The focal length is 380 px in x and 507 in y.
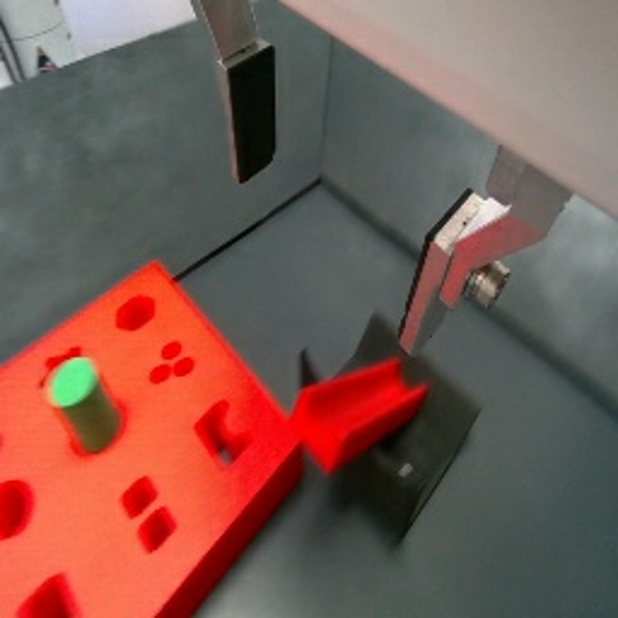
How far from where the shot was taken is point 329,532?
12.13 inches

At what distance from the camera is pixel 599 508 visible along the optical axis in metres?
0.316

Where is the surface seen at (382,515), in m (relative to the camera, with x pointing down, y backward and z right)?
(0.126, -0.310, 0.067)

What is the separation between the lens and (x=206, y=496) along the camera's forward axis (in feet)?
0.899

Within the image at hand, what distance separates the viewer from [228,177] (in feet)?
1.614

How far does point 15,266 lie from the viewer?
380 mm

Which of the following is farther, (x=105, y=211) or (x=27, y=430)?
(x=105, y=211)

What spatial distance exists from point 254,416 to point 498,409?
0.781 ft

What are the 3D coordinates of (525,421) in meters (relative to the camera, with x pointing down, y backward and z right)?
(0.079, -0.359, 0.214)

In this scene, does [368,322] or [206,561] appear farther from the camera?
[368,322]

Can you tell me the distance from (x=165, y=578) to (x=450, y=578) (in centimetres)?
21.0

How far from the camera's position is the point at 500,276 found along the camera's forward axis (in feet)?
0.333

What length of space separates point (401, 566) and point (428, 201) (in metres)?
0.320

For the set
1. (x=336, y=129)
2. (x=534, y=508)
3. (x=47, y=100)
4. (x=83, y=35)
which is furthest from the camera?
(x=83, y=35)

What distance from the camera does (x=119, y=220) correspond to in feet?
1.404

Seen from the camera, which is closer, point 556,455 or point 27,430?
point 27,430

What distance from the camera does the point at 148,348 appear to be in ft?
1.135

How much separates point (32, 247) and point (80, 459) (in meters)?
0.199

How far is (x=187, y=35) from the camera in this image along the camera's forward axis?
471 millimetres

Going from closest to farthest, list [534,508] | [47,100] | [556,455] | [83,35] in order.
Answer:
[534,508]
[556,455]
[47,100]
[83,35]

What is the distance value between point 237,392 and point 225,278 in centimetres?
17.1

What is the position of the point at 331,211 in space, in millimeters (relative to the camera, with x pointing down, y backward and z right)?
(-107, -537, 43)

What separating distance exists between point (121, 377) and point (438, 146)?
1.346ft
